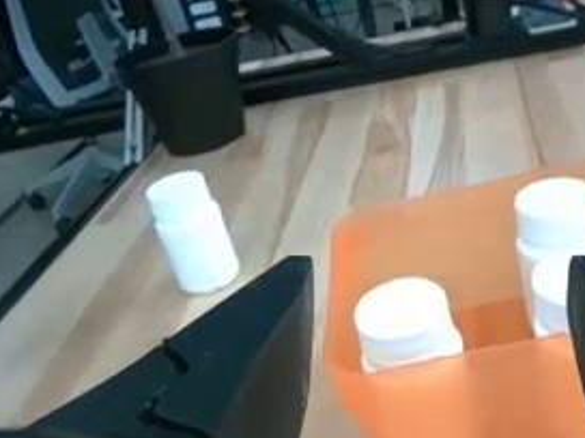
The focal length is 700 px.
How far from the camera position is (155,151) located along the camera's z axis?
738mm

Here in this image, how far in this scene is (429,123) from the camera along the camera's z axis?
0.607 metres

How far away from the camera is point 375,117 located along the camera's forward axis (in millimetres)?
652

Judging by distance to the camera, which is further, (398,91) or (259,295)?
(398,91)

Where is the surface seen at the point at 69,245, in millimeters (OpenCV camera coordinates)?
(-173, 20, 586)

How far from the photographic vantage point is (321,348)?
37.6cm

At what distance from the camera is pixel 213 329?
81 millimetres

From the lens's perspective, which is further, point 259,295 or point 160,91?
point 160,91

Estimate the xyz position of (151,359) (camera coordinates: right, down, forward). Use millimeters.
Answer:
(-14, 14, 75)

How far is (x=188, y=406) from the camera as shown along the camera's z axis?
6.4 cm

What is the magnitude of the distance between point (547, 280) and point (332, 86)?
1.767 feet

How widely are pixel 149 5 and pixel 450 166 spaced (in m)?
0.357

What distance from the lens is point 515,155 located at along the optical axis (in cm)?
50.6

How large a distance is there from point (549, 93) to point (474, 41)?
0.147 m

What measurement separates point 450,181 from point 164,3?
1.239ft

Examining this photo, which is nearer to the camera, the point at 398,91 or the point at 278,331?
the point at 278,331

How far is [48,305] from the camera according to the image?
507mm

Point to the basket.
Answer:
(568,355)
